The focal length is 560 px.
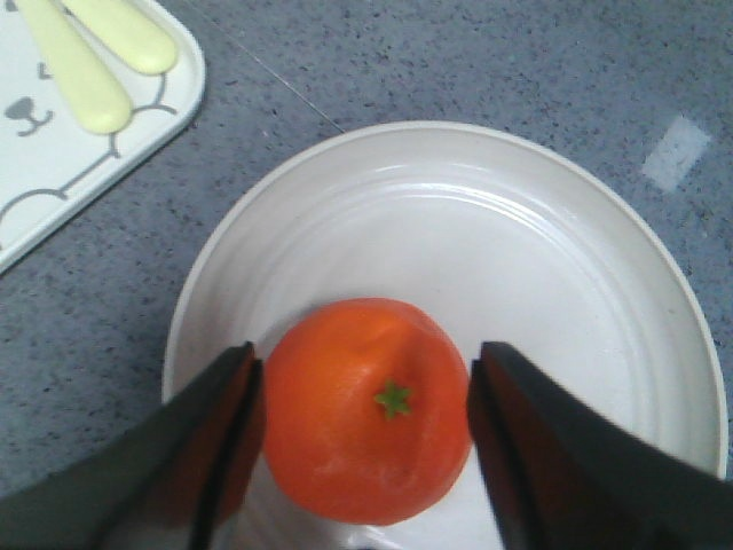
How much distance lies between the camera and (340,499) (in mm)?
157

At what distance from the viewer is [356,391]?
0.520 feet

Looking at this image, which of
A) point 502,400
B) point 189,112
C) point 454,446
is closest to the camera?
point 502,400

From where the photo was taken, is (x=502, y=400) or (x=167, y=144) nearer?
(x=502, y=400)

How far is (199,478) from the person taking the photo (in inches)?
3.42

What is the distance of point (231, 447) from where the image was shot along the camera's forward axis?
0.103m

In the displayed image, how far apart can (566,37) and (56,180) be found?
0.245 meters

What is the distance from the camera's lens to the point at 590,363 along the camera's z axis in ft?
0.754

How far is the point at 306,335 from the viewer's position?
17.0 cm

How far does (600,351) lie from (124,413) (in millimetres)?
186

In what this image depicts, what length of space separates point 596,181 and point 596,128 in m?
0.057

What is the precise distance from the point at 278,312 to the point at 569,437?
0.505 ft

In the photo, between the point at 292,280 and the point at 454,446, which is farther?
the point at 292,280

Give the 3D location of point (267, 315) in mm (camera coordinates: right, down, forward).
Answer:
(-39, 26, 219)

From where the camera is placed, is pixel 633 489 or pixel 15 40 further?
pixel 15 40

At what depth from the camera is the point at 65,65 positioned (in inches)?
9.14

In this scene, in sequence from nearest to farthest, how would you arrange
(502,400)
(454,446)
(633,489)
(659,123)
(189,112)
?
1. (633,489)
2. (502,400)
3. (454,446)
4. (189,112)
5. (659,123)

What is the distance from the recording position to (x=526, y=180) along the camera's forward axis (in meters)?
0.236

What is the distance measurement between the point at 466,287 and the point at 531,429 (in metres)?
0.145

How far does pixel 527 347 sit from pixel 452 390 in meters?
0.072

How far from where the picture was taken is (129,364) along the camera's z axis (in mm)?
208

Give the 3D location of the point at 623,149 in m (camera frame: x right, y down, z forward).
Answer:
(0.122, -0.048, 0.269)

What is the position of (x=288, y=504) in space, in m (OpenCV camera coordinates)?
(-0.028, 0.089, 0.197)
